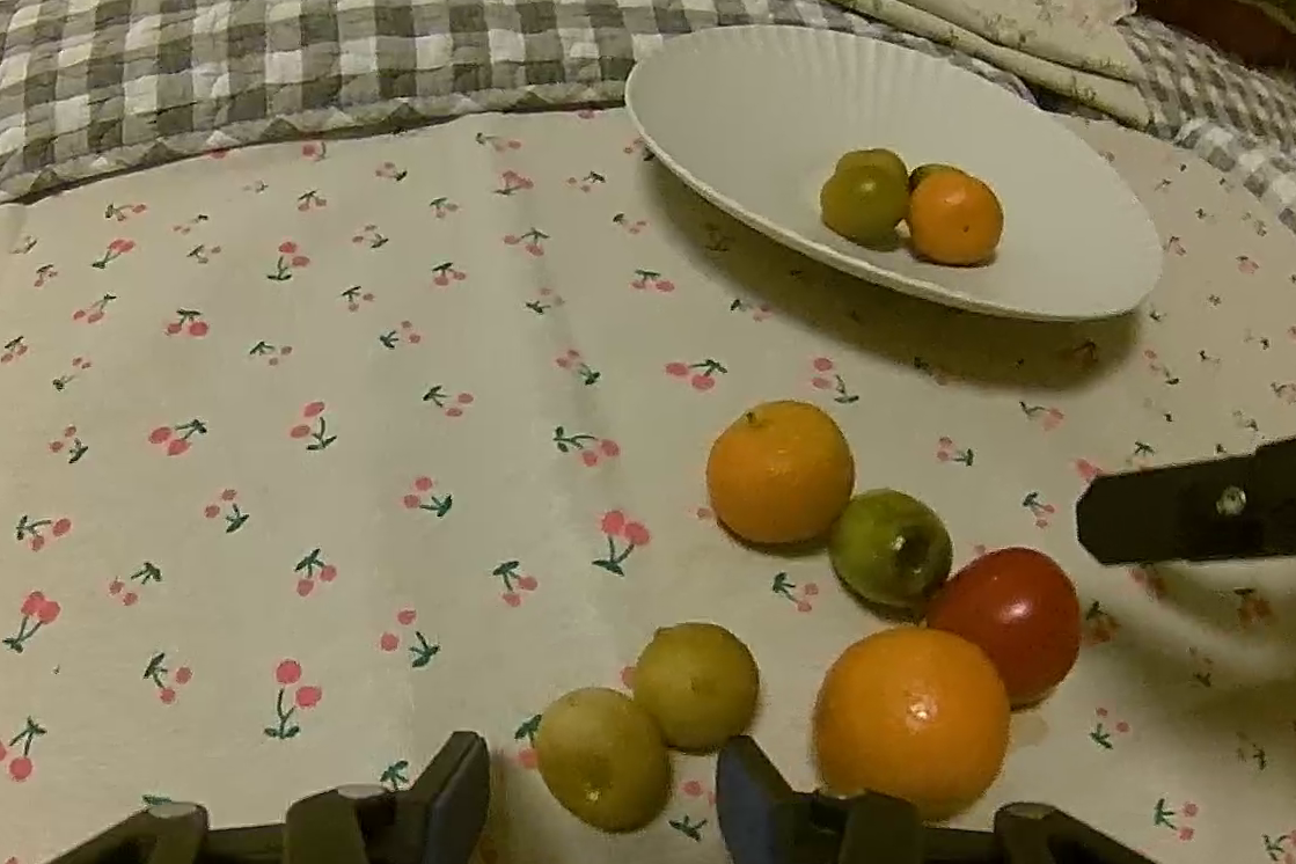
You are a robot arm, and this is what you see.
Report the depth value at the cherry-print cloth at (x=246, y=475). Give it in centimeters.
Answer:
Depth: 21.2 cm.
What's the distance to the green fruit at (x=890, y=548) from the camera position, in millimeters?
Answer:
188 mm, roughly.
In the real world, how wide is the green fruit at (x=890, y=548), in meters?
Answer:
Looks like 0.028 m.
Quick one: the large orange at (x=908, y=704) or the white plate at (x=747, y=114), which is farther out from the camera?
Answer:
The white plate is farther.
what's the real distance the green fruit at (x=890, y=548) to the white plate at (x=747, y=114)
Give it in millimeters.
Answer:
That's roughly 216 mm.
